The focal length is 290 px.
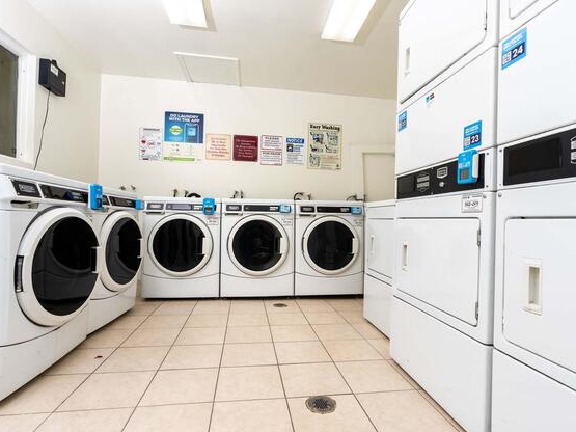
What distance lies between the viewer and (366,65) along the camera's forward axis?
306 centimetres

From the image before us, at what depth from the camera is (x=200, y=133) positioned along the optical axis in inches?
137

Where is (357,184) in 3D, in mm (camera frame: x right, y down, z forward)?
(916, -417, 3745)

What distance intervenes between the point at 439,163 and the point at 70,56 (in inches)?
136

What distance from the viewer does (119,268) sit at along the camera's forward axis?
2.13 meters

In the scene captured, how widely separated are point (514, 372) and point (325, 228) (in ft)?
6.73

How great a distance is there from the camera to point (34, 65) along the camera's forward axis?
237 cm

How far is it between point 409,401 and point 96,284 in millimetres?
1909

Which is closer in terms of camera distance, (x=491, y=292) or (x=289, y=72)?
(x=491, y=292)

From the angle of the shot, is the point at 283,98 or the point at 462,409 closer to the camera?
the point at 462,409

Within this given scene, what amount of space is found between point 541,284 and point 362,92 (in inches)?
134

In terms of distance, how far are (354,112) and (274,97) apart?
1075 mm

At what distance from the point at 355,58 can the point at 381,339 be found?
2637 mm

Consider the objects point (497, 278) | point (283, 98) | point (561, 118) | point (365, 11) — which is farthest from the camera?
point (283, 98)

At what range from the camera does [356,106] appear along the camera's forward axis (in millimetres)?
3800

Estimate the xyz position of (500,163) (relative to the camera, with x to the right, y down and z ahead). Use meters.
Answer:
(0.72, -0.18, 0.96)

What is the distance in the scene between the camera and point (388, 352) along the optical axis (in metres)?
1.77

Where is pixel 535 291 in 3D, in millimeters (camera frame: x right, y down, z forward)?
(741, 225, 848)

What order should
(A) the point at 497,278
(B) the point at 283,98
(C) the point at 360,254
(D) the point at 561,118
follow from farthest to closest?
(B) the point at 283,98
(C) the point at 360,254
(A) the point at 497,278
(D) the point at 561,118

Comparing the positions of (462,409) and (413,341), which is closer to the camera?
(462,409)

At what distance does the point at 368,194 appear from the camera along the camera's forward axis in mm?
3808

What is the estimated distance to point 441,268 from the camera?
1233 mm

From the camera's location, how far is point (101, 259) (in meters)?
1.78
